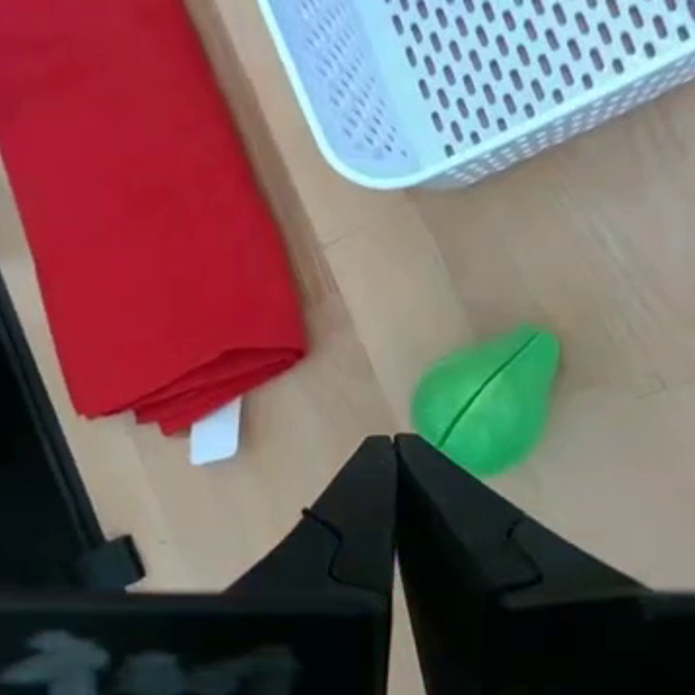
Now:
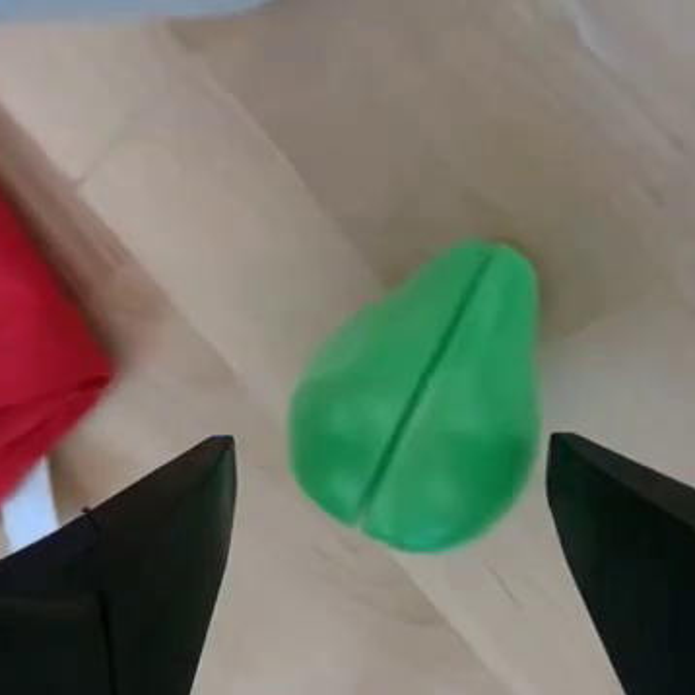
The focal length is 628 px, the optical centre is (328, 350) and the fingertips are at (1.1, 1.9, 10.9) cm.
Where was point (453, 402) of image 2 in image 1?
[499, 396]
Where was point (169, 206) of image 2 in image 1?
[371, 271]
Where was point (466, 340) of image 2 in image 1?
[518, 365]
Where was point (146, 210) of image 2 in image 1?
[358, 270]
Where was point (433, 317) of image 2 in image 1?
[499, 355]
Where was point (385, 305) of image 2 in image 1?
[473, 348]
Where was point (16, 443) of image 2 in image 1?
[228, 382]
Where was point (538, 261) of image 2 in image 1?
[564, 348]
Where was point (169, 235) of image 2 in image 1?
[365, 286]
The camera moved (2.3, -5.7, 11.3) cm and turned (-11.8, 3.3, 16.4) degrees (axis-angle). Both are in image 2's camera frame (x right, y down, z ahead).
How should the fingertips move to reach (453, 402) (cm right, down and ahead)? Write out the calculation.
Same point in image 1: (499, 396)
Lens distortion: small
Without the rotation = (499, 396) rotated by (11.8, -3.3, -16.4) degrees = (451, 223)
Disparity in y = 223 - 402 = -179 px
Pixels from centre = 223 - 350 = -127 px
Depth = (focal length · move down - pixels from centre · move ahead) / disparity = (628 · (-5.7) - (-127) · 11.3) / (-179) = (-3579.6 - (-1435.1)) / (-179) = -2144.5 / (-179) = 12.0 cm
Right of the camera = (x - centre x) · depth / focal length = (453 - 328) · 12.0 / 628 = 2.4 cm
Down from the camera = (y - centre y) · depth / focal length = (402 - 350) · 12.0 / 628 = 1.0 cm
Offset = (right, down, depth) - fingertips = (2.4, 1.0, 12.0) - (1.1, 1.9, 10.9) = (1.3, -0.9, 1.1) cm
If I closed now, would that point be between the fingertips? maybe
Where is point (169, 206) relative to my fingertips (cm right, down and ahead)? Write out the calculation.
Same point in image 1: (371, 271)
Lens distortion: small
Without the rotation = (371, 271) rotated by (11.8, -3.3, -16.4) degrees = (292, 132)
Disparity in x = 292 - 169 = 123 px
Pixels from centre = 292 - 328 = -36 px
Depth = (focal length · move right - pixels from centre · move ahead) / disparity = (628 · 2.3 - (-36) · 11.3) / 123 = (1444.4 - (-406.8)) / 123 = 1851.2 / 123 = 15.1 cm
Right of the camera = (x - centre x) · depth / focal length = (169 - 328) · 15.1 / 628 = -3.8 cm
Down from the camera = (y - centre y) · depth / focal length = (206 - 350) · 15.1 / 628 = -3.5 cm
Offset = (right, down, depth) - fingertips = (-3.8, -3.5, 15.1) - (1.1, 1.9, 10.9) = (-4.9, -5.4, 4.2) cm
If I closed now, would that point be between the fingertips? no
